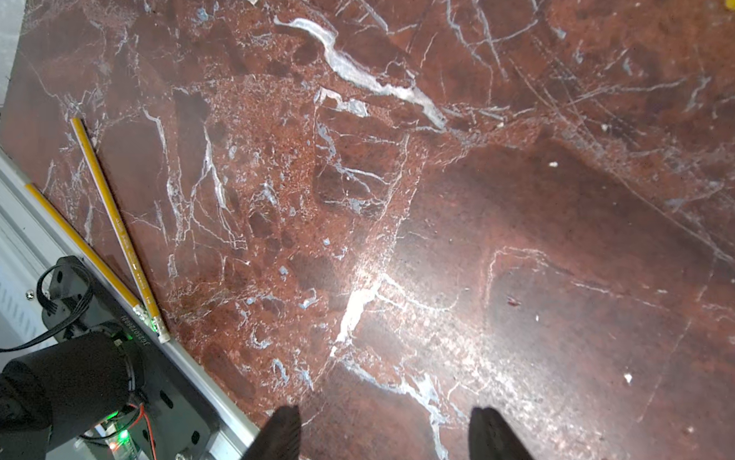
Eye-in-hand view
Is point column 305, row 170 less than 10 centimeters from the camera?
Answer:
no
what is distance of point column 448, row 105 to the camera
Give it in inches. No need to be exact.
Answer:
8 inches
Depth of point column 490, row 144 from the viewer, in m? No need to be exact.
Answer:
0.19 meters
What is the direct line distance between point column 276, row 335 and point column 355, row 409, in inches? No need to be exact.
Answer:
3 inches
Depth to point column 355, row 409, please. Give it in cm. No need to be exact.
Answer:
24 centimeters
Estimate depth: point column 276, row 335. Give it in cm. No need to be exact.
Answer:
26 centimeters
